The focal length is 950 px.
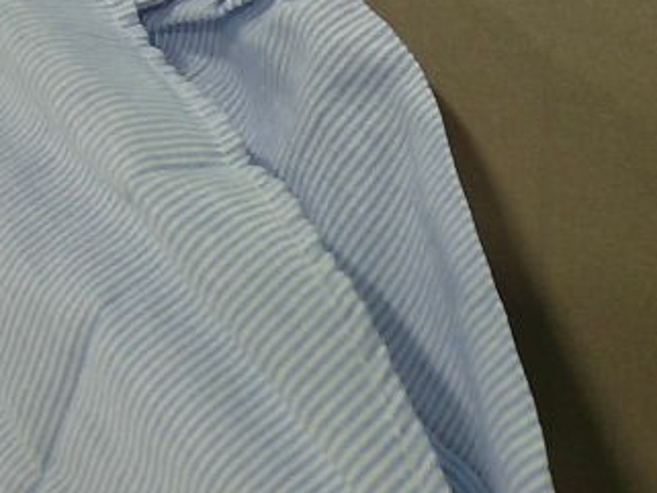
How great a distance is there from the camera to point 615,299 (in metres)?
0.198

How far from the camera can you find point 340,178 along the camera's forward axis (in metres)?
0.219

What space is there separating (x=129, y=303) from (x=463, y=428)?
0.081m

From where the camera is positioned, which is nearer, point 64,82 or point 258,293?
point 258,293

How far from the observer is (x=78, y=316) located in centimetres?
23.0

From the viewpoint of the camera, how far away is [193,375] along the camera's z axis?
20.5cm

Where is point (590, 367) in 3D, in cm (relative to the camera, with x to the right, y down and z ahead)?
(5.6, 2.6, 19.9)

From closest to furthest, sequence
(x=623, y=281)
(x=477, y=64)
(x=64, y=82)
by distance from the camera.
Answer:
(x=623, y=281), (x=477, y=64), (x=64, y=82)

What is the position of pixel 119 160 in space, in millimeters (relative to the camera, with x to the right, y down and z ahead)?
(-48, -20, 228)

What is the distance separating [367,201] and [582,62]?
58 mm

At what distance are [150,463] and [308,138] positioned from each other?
8.0cm

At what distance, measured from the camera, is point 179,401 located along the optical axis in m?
0.206

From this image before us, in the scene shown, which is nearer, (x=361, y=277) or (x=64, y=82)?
(x=361, y=277)

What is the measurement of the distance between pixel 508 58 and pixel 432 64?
19 mm

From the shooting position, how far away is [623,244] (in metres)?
0.198

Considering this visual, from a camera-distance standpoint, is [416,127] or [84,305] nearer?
[416,127]

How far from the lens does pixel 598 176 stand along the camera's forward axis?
20.2 cm

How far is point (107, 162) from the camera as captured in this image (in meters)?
0.230

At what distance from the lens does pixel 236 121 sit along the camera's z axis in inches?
9.59

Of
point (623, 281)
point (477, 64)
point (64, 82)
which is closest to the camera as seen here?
point (623, 281)

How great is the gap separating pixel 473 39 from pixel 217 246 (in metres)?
0.076

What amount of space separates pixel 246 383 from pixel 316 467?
0.024m

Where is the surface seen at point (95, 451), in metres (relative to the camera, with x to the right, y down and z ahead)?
(-0.052, 0.046, 0.224)
